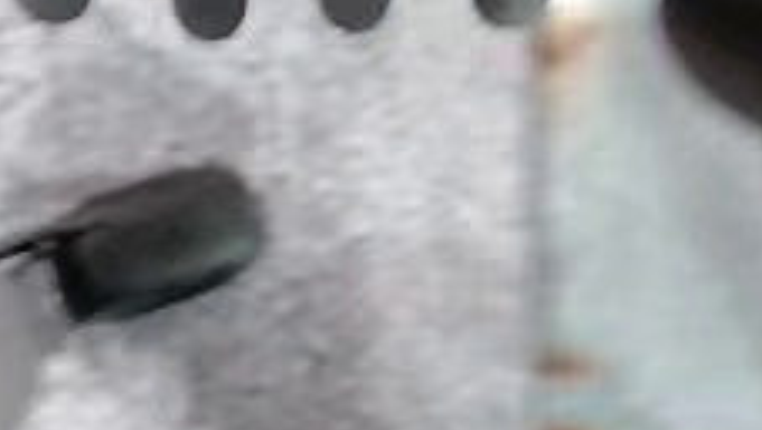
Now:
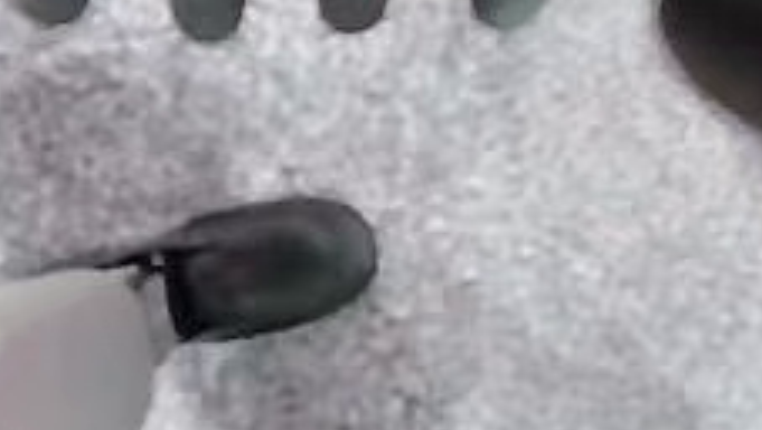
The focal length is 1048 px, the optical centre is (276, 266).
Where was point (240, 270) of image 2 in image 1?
[130, 247]
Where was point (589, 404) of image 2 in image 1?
[493, 341]
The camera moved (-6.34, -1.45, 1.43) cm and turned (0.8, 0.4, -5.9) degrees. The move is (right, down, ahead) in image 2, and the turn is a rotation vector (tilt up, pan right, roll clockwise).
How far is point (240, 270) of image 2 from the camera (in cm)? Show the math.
Same point in image 1: (130, 247)
Lens distortion: small
Corrected for the turn = (130, 247) rotated by (-0.8, -0.4, 5.9) degrees = (125, 246)
Shift in x = 125 - 240 = -115 px
Pixels from centre = 125 - 276 = -151 px
Depth = (focal length · move right - pixels from centre · move ahead) / shift = (1048 · (-6.34) - (-151) · 1.43) / (-115) = (-6644.32 - (-215.93)) / (-115) = -6428.39 / (-115) = 55.9 cm
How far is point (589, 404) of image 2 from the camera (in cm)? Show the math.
Same point in image 1: (493, 341)
Lens distortion: small
Corrected for the turn = (493, 341) rotated by (-0.8, -0.4, 5.9) degrees = (476, 377)
Shift in x = 476 - 589 = -113 px
Pixels from centre = 476 - 276 = 200 px
Depth = (focal length · move right - pixels from centre · move ahead) / shift = (1048 · (-6.34) - 200 · 1.43) / (-113) = (-6644.32 - 286) / (-113) = -6930.32 / (-113) = 61.3 cm
